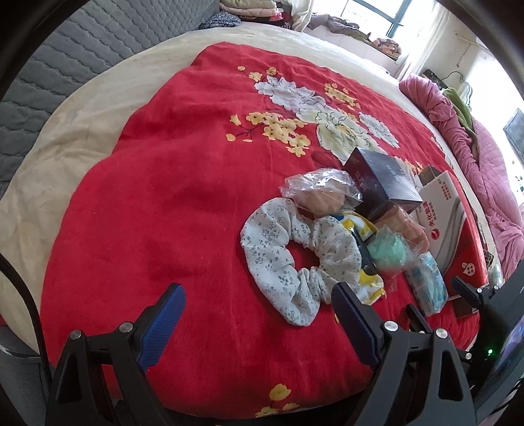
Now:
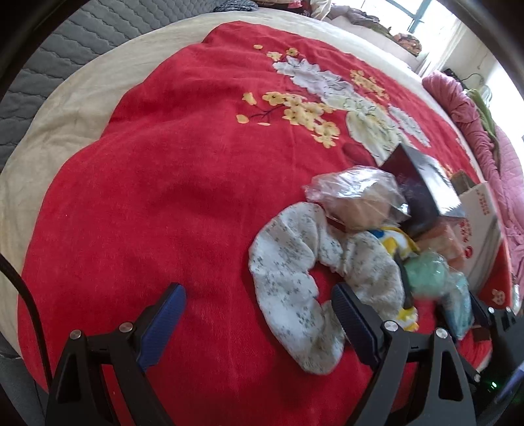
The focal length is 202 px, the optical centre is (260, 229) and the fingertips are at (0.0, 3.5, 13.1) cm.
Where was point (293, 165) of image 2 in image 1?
[271, 172]
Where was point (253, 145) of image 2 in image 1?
[240, 158]
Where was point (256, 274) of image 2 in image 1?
[246, 247]
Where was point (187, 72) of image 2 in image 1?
[183, 97]
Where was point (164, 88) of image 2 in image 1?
[166, 111]
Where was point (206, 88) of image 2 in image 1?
[201, 111]
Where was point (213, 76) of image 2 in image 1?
[205, 101]
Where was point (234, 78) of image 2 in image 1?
[222, 102]
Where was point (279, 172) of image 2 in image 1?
[260, 176]
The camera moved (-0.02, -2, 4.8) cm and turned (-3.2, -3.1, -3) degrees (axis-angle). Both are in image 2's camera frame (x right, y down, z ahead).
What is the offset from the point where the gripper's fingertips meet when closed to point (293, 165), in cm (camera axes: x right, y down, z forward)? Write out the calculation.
Same point in image 1: (271, 172)
Lens distortion: small
Without the rotation = (271, 172) rotated by (3.2, 3.1, 3) degrees = (286, 160)
Disparity in x = 286 - 293 = -7 px, too small to triangulate
Depth ≈ 15.4 cm
Right of the camera ≈ 2.7 cm
Down from the camera ≈ -5.1 cm
From the fingertips = (right, down, depth) - fingertips = (2.7, -5.1, 15.4) - (0.0, 3.5, 13.1) = (2.7, -8.6, 2.3) cm
Is that point where the fingertips would close? no
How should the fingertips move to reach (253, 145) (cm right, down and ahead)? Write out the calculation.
Same point in image 1: (240, 158)
Lens distortion: small
Without the rotation = (240, 158) rotated by (3.2, 3.1, 3) degrees = (255, 145)
Disparity in x = 255 - 253 = 2 px, too small to triangulate
Depth ≈ 15.4 cm
Right of the camera ≈ -0.5 cm
Down from the camera ≈ -6.8 cm
From the fingertips = (right, down, depth) - fingertips = (-0.5, -6.8, 15.4) - (0.0, 3.5, 13.1) = (-0.5, -10.3, 2.3) cm
Is that point where the fingertips would close? no
